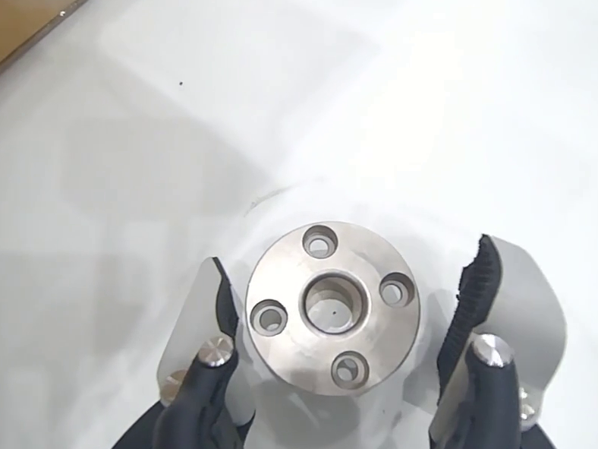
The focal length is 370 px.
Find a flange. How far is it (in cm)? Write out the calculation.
Location: (367, 339)
Opposite edges: (245, 302), (420, 315)
Span in pixels = sqrt((420 - 245)^2 + (315 - 302)^2) = 175 px
Real span ≈ 5.1 cm
Depth = focal length * real span / span in pixels = 370 * 5.1 / 175 = 10.8 cm
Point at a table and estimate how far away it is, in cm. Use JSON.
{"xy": [546, 101], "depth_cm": 17.9}
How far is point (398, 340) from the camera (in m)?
0.106
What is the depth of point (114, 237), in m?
0.150
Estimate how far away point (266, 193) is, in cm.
15.8
